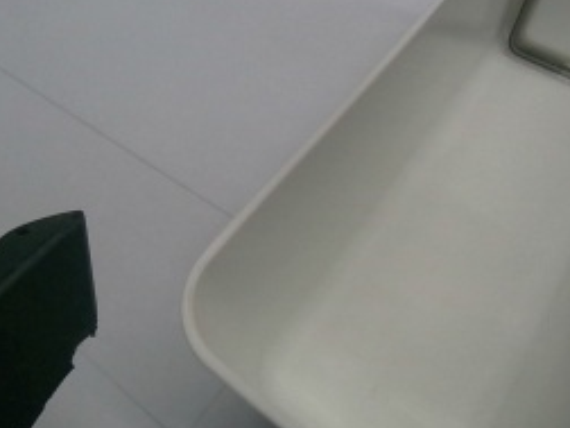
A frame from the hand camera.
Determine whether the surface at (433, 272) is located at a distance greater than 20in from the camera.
No

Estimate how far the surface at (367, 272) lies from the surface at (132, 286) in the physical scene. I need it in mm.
111mm

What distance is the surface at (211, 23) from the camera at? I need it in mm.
333mm

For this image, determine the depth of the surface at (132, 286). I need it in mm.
236mm

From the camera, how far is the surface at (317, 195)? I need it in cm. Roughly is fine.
17cm

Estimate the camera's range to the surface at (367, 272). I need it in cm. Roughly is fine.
22cm

